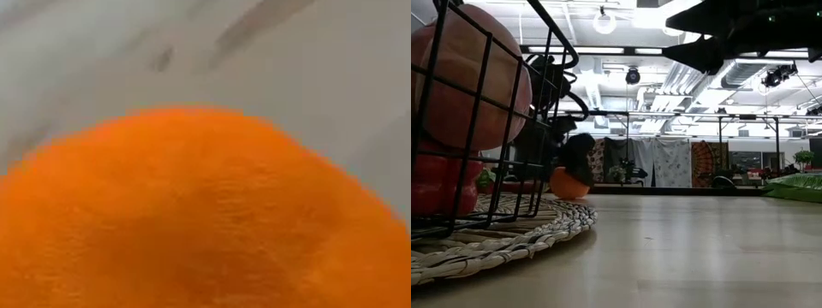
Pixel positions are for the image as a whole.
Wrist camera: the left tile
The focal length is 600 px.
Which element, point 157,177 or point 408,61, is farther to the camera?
point 408,61

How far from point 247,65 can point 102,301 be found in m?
0.110

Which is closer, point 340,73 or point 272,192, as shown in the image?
point 272,192

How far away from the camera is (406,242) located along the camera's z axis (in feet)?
0.276

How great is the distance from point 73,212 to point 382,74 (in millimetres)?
125

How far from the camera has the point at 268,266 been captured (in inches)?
2.91

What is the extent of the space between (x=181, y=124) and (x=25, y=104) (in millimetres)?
77

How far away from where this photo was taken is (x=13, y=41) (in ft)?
0.514

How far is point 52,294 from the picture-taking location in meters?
0.069

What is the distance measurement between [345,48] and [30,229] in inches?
5.05

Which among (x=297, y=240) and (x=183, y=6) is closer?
(x=297, y=240)

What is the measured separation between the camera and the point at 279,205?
0.254 ft

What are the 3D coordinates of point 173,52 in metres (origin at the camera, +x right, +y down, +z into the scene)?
(-0.009, -0.028, 0.165)

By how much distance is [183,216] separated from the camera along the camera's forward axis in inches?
2.92

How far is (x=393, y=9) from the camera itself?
0.190 meters

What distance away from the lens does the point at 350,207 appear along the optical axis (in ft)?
0.268

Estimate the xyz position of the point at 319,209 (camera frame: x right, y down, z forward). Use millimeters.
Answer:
(14, 7, 79)
